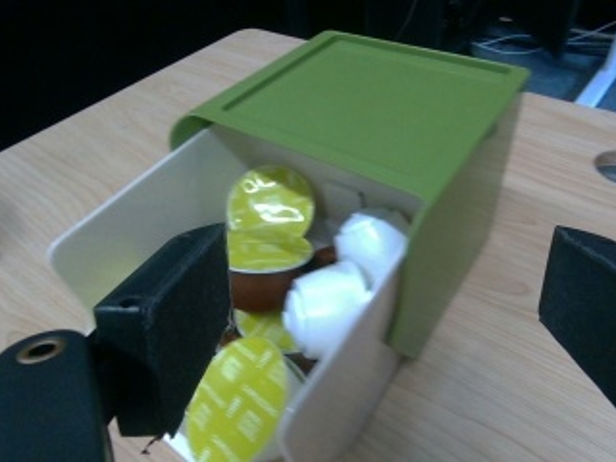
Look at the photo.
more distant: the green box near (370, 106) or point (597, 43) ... Point (597, 43).
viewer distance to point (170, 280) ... 7.2 cm.
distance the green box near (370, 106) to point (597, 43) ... 192.9 cm.
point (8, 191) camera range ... 42.6 cm.
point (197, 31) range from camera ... 112.8 cm.
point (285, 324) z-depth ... 19.7 cm.
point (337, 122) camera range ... 20.4 cm.
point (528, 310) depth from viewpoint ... 25.5 cm.
